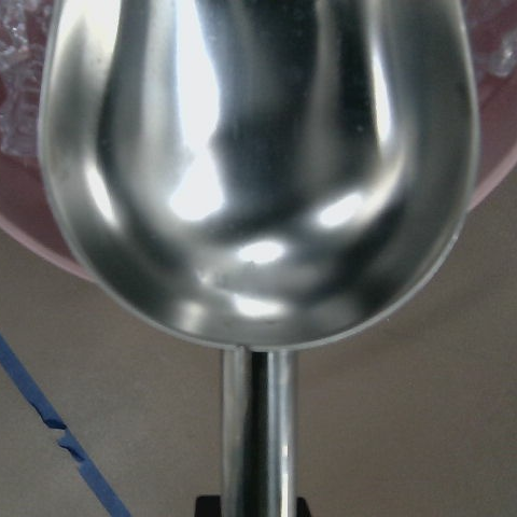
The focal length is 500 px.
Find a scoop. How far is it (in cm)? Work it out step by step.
Location: (259, 164)
Endpoints: (78, 258), (443, 258)
Apparent span = 443 - 78 = 365 px
Physical span ≈ 8.7 cm
Distance = focal length · physical span / apparent span = 500 · 8.7 / 365 = 11.9 cm
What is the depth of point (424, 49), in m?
0.119
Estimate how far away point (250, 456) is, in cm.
10.4
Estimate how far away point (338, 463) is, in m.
0.254
